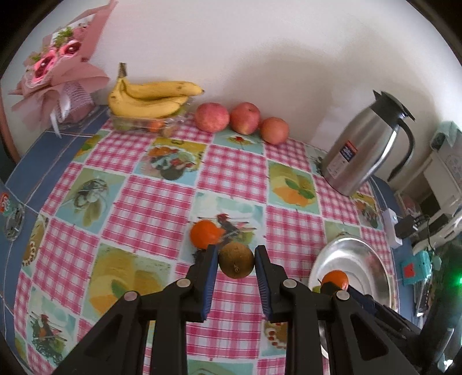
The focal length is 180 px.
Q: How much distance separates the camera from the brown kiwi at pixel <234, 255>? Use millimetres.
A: Around 114 millimetres
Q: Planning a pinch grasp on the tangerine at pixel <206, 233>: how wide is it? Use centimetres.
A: Around 3.7 centimetres
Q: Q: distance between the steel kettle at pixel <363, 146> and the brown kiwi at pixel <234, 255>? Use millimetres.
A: Around 362 millimetres
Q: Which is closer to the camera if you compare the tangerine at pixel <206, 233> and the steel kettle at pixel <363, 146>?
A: The tangerine
